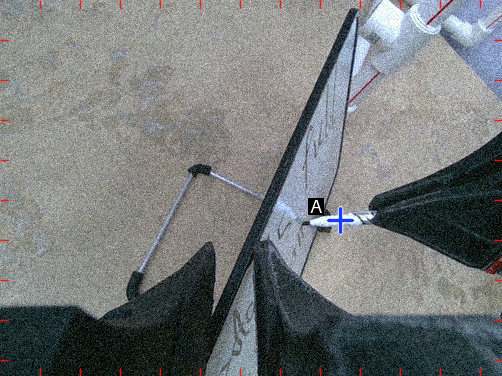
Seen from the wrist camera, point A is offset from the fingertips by seven centimetres right.
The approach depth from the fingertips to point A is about seven centimetres.
